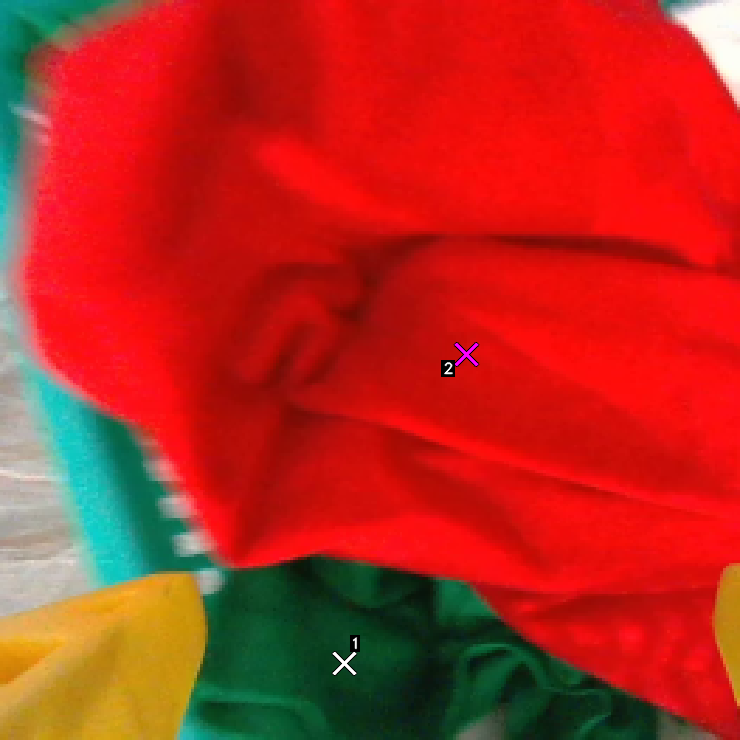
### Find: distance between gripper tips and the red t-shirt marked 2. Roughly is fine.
6 centimetres.

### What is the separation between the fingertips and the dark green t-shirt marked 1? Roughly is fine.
8 centimetres.

